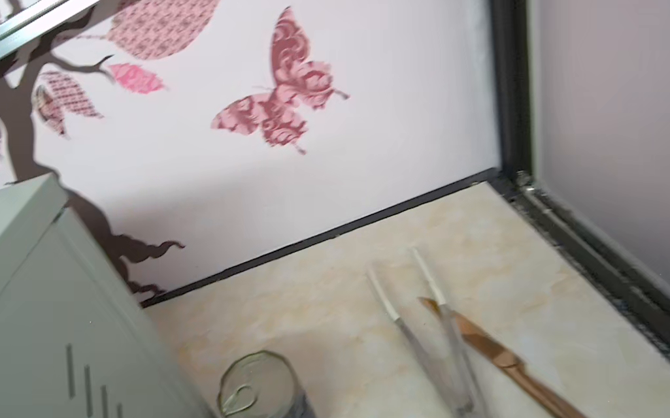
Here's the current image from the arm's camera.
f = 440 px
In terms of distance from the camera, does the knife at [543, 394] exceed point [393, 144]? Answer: Nope.
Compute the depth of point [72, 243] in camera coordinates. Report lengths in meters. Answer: Approx. 0.242m.
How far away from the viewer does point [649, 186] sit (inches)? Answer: Approx. 21.2in.
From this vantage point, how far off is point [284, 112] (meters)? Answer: Approx. 0.620m.
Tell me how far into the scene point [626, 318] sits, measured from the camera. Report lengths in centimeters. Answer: Approx. 49.5cm.
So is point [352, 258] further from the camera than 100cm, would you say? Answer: Nope.
